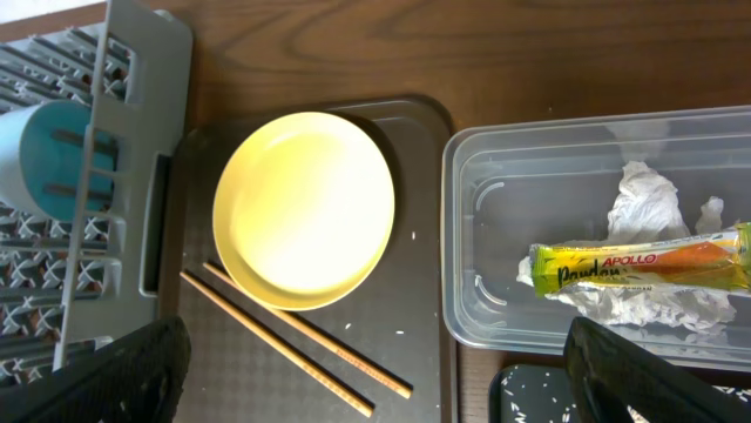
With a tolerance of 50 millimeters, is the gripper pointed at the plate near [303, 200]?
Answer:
No.
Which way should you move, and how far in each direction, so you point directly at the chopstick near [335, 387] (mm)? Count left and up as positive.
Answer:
(34, -213)
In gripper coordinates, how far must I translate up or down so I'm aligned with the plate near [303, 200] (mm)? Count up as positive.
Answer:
-76
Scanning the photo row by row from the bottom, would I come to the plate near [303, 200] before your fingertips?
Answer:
No.
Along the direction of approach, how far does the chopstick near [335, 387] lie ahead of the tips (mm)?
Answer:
170
